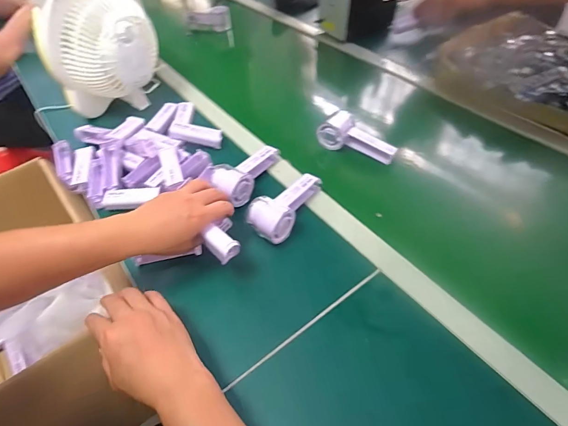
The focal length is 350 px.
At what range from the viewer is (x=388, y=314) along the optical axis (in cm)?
47.8

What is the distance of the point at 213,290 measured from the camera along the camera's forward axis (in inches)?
20.26

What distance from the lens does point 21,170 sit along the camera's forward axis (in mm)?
662

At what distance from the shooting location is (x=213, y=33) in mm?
1099

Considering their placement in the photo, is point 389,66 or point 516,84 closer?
point 516,84

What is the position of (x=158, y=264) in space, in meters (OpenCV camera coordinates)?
(-0.197, 0.080, 0.540)

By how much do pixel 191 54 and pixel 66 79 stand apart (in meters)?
0.784

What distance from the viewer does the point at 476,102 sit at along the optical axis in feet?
2.444

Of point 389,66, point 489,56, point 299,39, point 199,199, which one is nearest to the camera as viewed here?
point 199,199

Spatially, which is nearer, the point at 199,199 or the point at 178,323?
the point at 178,323

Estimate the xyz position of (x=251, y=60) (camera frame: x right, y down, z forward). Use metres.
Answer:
(-0.126, -0.577, 1.340)

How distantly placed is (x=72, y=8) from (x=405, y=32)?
2.715ft

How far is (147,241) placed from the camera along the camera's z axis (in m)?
0.441

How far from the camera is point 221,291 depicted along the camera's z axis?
0.513 meters

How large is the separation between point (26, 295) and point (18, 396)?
0.425ft

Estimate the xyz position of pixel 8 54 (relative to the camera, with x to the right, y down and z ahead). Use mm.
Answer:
(-805, -462, 987)

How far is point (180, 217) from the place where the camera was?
1.486ft

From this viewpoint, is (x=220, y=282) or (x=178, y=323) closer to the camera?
(x=178, y=323)

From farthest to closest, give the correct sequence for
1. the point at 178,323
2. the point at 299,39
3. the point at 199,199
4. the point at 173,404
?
the point at 299,39 → the point at 199,199 → the point at 178,323 → the point at 173,404

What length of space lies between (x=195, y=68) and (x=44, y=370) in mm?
1266

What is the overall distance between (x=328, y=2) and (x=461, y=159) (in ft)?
6.025

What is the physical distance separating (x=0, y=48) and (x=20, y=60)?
0.057 metres

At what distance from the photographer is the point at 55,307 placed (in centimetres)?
69.1
